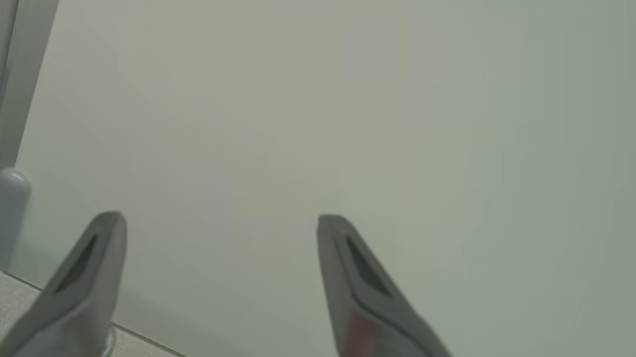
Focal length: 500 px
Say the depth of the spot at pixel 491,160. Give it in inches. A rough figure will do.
20 inches.
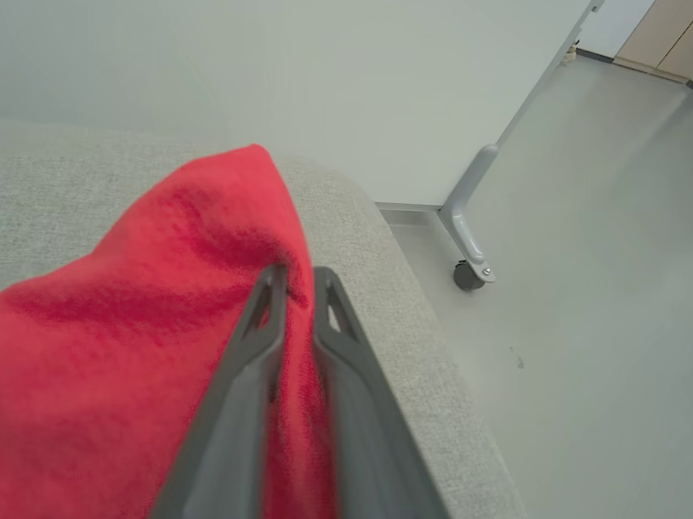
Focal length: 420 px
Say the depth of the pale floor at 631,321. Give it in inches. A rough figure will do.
45 inches.
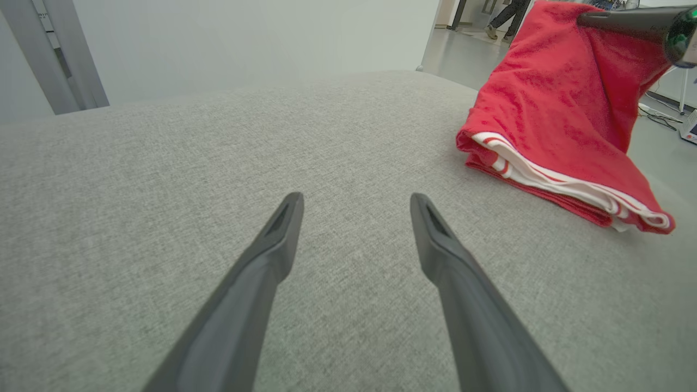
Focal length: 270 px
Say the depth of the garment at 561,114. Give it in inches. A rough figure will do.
9 inches.
